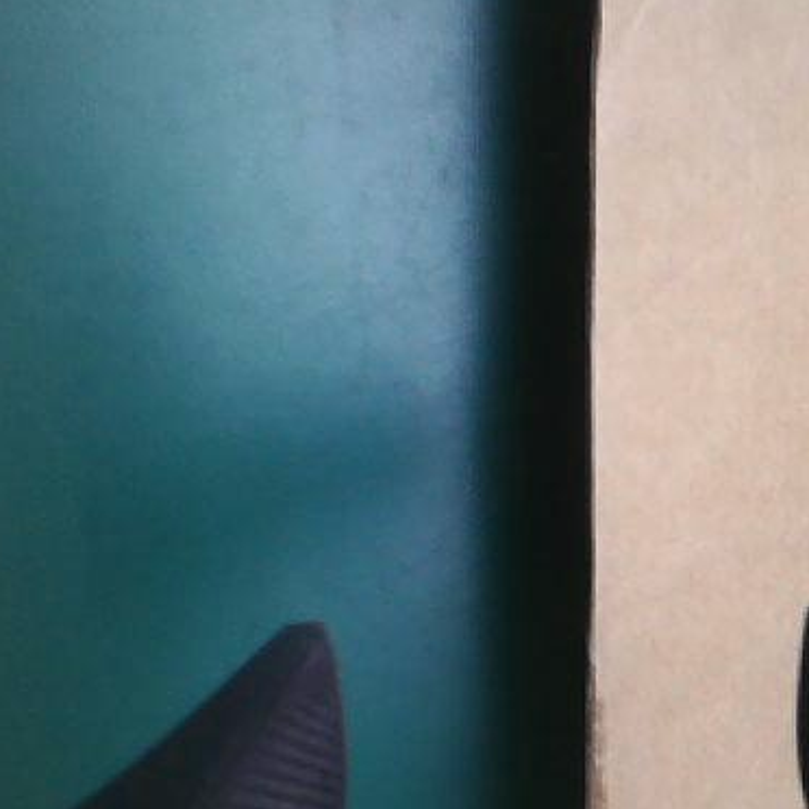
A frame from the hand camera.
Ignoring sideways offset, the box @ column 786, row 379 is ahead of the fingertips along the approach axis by 11 cm.
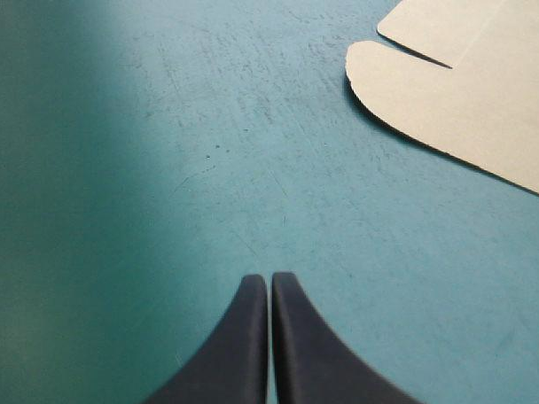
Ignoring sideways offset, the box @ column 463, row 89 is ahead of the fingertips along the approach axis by 31 cm.
